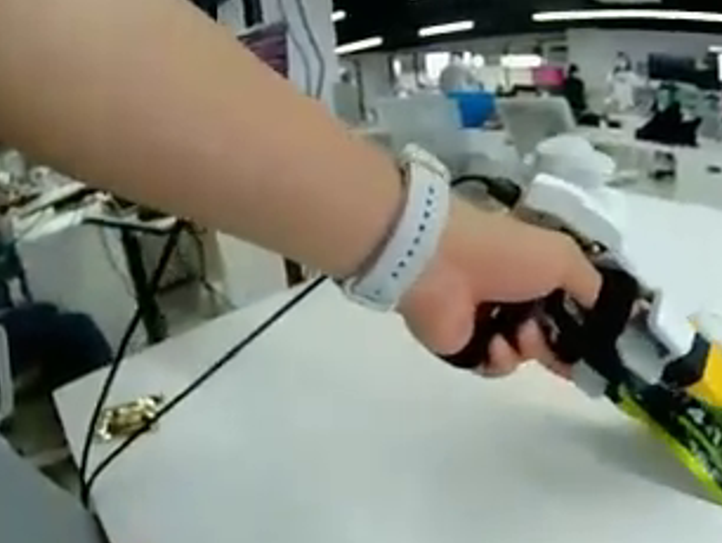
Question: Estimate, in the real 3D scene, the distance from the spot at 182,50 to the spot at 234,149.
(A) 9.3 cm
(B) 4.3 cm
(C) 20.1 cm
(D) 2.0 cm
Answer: B

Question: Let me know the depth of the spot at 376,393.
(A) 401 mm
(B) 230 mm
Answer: A

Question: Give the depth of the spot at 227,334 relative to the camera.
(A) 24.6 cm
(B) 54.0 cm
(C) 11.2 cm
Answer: B

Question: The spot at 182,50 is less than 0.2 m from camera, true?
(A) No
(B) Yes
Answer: B

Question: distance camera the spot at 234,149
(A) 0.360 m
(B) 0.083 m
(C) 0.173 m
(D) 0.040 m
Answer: C

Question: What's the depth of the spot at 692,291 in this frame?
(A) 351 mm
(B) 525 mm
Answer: B

